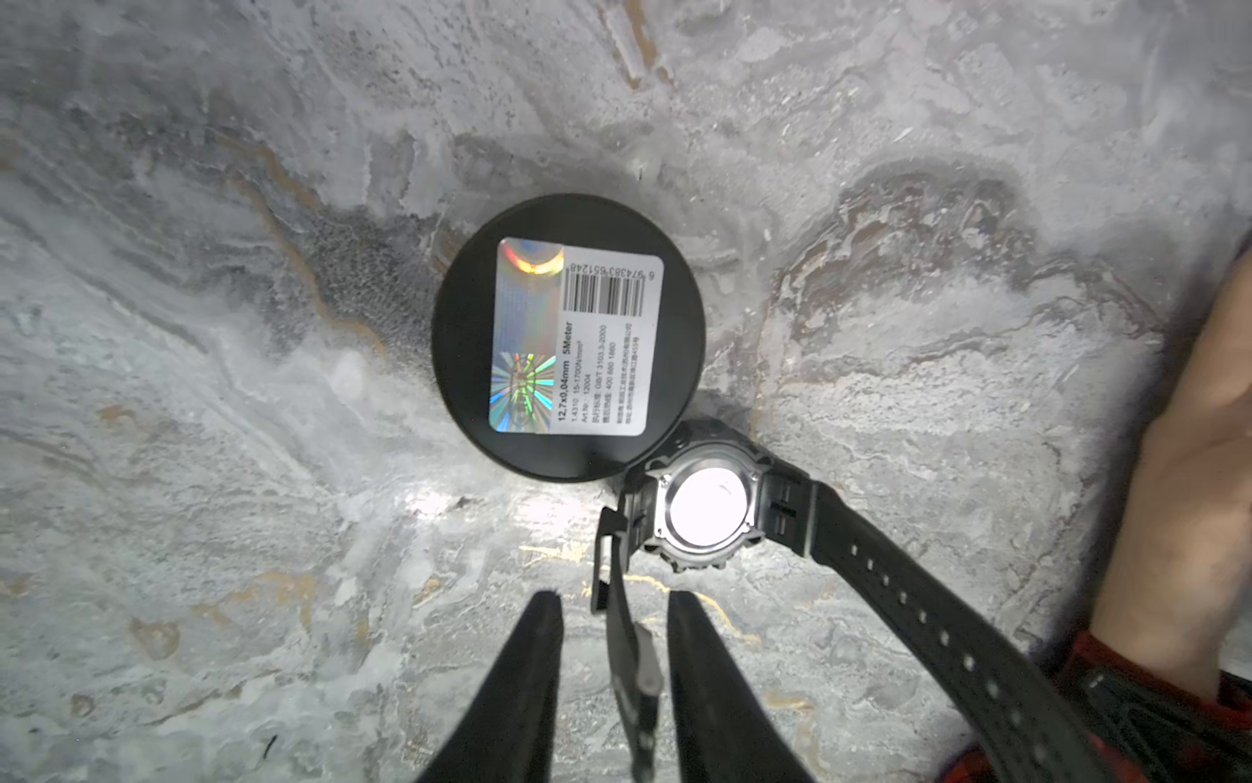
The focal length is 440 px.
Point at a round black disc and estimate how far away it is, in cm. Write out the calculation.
Pixel: (584, 221)
Opposite edges: (432, 337), (704, 337)
Size in pixels = 704 - 432 = 272 px
True size ≈ 8.1 cm
Depth = focal length × true size / size in pixels = 440 × 8.1 / 272 = 13.1 cm
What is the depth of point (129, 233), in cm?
12.3
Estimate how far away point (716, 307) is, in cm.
15.9
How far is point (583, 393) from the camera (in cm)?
13.5
